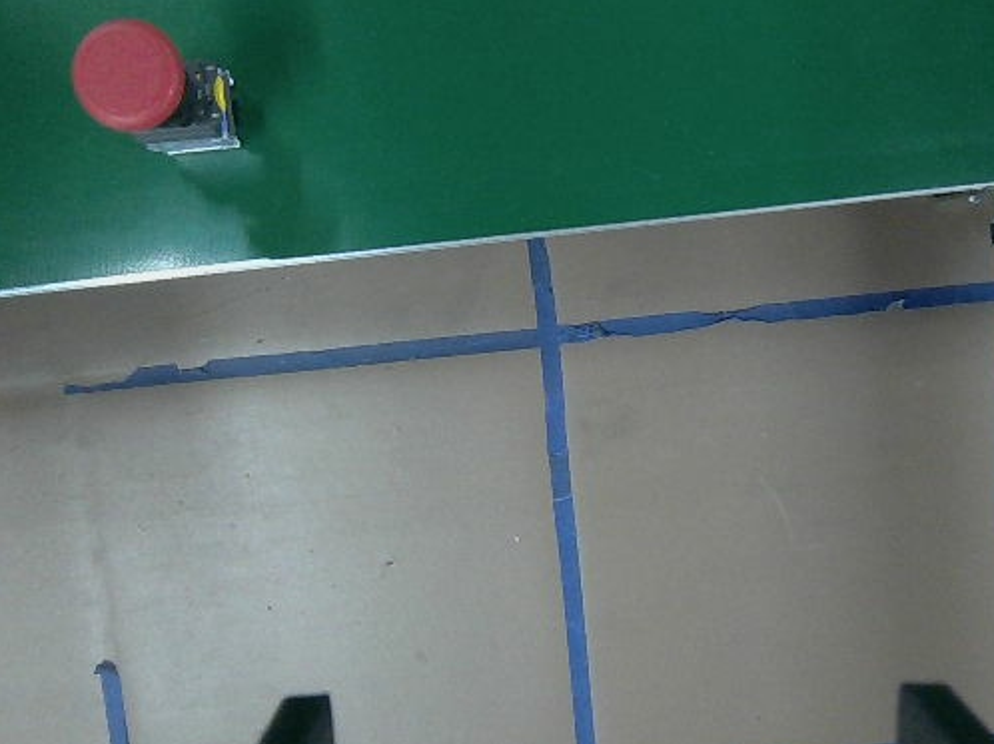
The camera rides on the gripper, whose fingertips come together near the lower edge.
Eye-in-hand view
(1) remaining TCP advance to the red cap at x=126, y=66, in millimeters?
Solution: 187 millimeters.
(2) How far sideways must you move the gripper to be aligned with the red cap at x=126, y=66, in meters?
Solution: 0.16 meters to the left.
